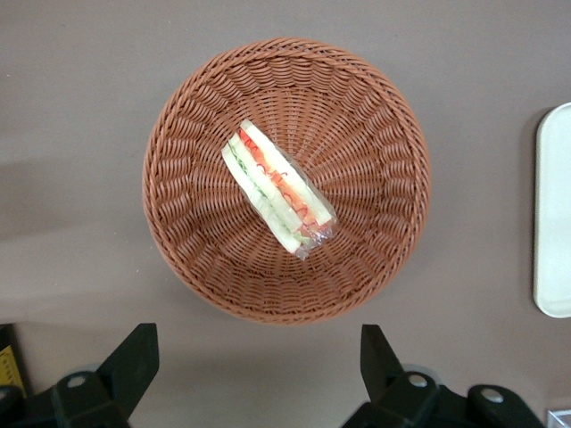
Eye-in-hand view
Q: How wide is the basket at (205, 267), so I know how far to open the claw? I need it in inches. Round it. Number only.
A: 11
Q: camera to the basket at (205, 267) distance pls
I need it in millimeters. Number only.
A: 388
